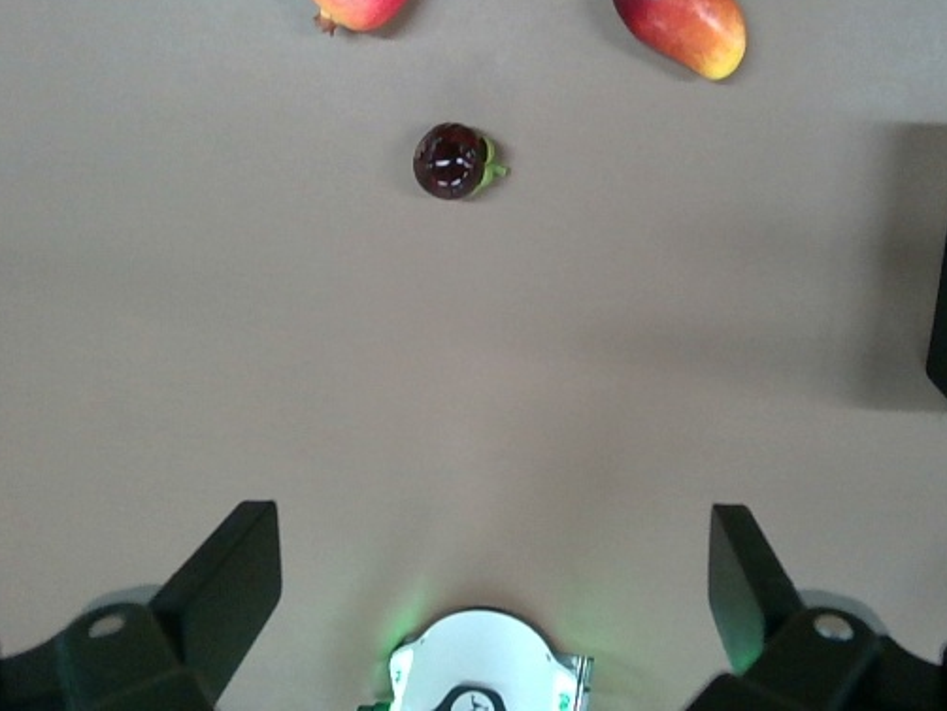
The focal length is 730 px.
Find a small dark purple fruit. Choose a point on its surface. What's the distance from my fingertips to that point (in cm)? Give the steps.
Where the fingertips would meet: at (494, 542), depth ~ 16.4 cm
Small dark purple fruit: at (455, 165), depth ~ 57.7 cm
Ahead = object depth - fingertip depth = 57.7 - 16.4 = 41.3 cm
Right of the fingertips ~ -5.6 cm
Down from the fingertips ~ -14.2 cm
Straight-line distance = sqrt(ahead**2 + right**2 + down**2) = sqrt(41.3**2 + (-5.6)**2 + (-14.2)**2) = 44.0 cm
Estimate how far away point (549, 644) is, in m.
0.728
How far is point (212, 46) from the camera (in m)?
0.614
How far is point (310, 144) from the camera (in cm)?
62.8
